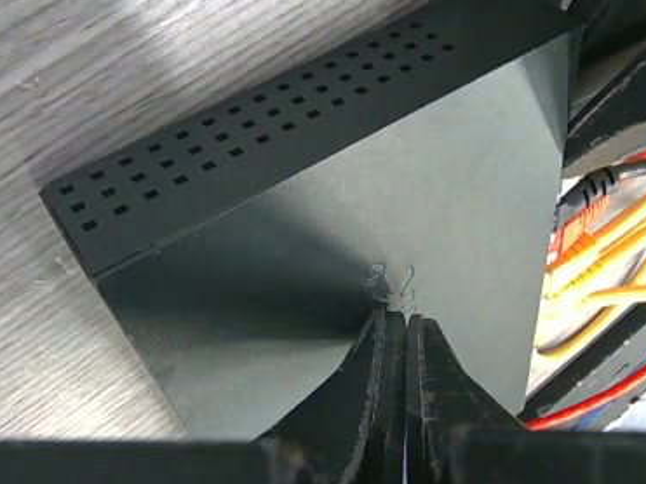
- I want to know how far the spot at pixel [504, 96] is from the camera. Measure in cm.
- 12.7 centimeters
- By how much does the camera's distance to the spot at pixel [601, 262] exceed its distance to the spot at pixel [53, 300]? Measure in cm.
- 10.0 centimeters
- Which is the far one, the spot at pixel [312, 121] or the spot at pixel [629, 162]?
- the spot at pixel [629, 162]
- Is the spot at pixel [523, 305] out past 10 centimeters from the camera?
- yes
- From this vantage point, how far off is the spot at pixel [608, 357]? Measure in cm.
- 36.2 centimeters
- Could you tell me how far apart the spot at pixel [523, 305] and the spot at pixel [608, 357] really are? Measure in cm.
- 20.7 centimeters
